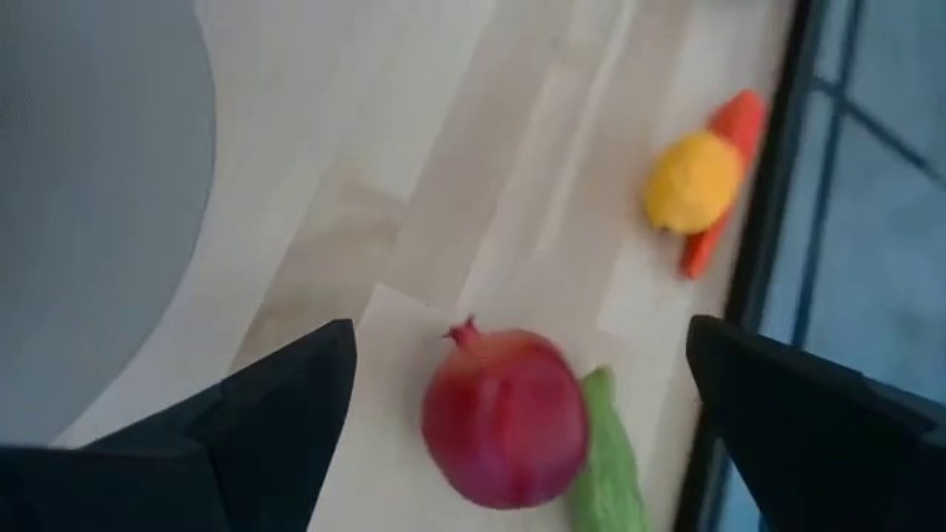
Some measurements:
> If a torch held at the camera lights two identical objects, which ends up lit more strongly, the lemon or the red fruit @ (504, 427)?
the red fruit
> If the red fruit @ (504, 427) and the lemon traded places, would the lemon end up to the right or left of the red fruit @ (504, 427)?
left
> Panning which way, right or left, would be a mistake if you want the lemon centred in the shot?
left
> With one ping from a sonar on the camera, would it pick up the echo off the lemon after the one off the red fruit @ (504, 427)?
yes
